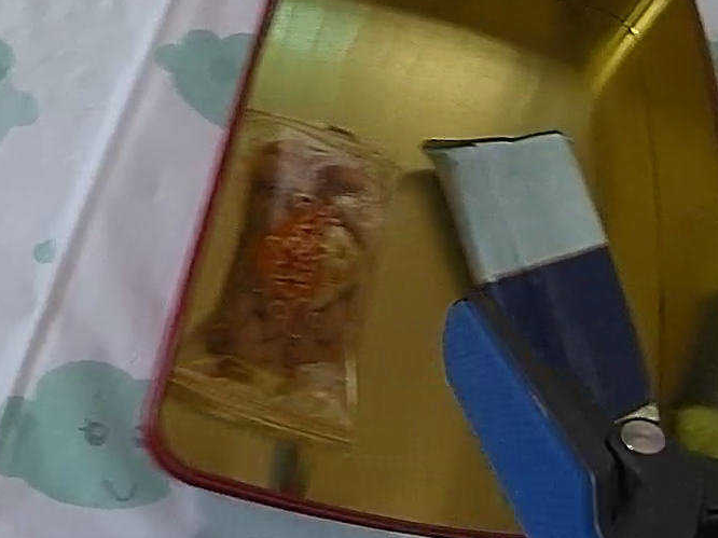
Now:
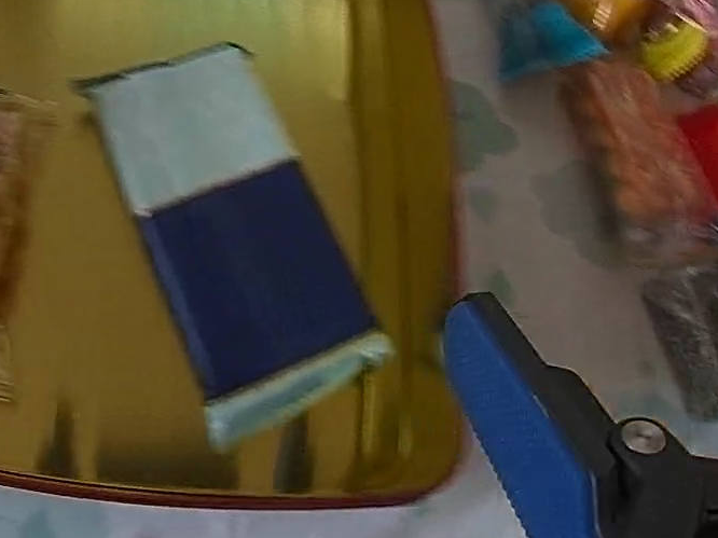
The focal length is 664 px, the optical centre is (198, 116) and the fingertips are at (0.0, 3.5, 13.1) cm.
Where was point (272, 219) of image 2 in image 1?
[590, 297]
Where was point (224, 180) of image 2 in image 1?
[557, 257]
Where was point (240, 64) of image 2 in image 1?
[566, 151]
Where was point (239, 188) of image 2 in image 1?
[567, 266]
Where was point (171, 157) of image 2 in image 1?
[517, 229]
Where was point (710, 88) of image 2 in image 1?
out of view
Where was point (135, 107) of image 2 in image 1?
[485, 175]
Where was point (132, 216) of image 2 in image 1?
[479, 279]
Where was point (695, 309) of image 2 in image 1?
out of view
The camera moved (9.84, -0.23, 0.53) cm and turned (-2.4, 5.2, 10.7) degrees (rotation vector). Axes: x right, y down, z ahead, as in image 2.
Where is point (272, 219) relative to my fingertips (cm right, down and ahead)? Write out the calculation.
Same point in image 1: (590, 297)
Lens distortion: too large to triangulate
Depth ≈ 19.3 cm
Right of the camera = (x - centre x) · depth / focal length = (272 - 198) · 19.3 / 664 = 2.2 cm
Down from the camera = (y - centre y) · depth / focal length = (219 - 116) · 19.3 / 664 = 3.0 cm
Offset = (right, down, depth) - fingertips = (2.2, 3.0, 19.3) - (0.0, 3.5, 13.1) = (2.2, -0.5, 6.2) cm
Is that point where the fingertips would close? no
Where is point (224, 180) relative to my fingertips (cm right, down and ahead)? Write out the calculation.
Same point in image 1: (557, 257)
Lens distortion: too large to triangulate
Depth ≈ 19.9 cm
Right of the camera = (x - centre x) · depth / focal length = (224 - 198) · 19.9 / 664 = 0.8 cm
Down from the camera = (y - centre y) · depth / focal length = (180 - 116) · 19.9 / 664 = 1.9 cm
Offset = (right, down, depth) - fingertips = (0.8, 1.9, 19.9) - (0.0, 3.5, 13.1) = (0.8, -1.6, 6.8) cm
Is that point where the fingertips would close? no
